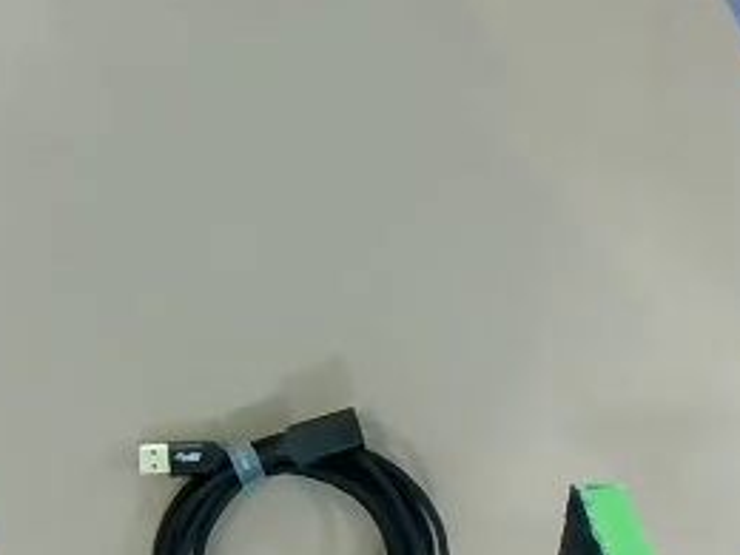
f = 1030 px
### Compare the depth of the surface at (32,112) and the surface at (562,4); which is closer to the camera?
surface at (32,112)

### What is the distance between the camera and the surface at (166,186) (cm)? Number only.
44.6

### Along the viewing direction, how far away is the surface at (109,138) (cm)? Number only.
44.1

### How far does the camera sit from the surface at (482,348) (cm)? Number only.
47.8

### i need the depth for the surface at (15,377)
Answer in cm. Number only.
42.0

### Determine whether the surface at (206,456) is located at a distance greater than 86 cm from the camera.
no

